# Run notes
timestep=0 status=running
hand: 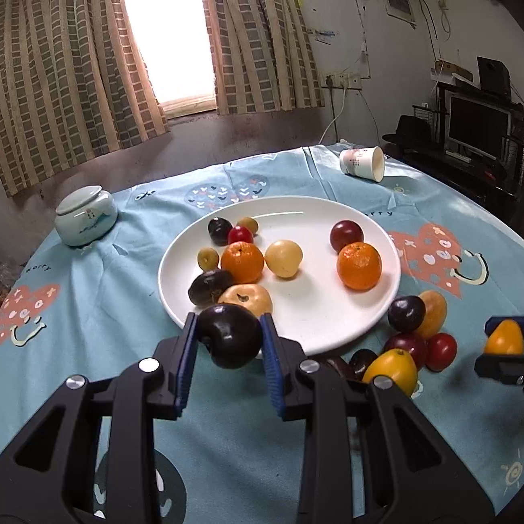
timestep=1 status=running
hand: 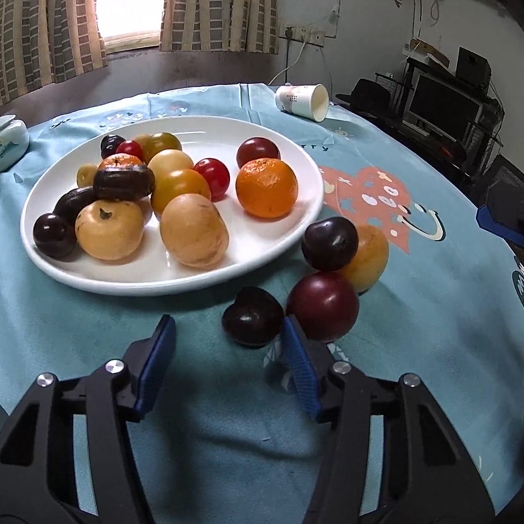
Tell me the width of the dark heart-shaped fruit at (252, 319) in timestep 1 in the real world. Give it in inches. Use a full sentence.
To fit around the dark heart-shaped fruit at (252, 319) in timestep 1, the fingers should spread 1.1 in.
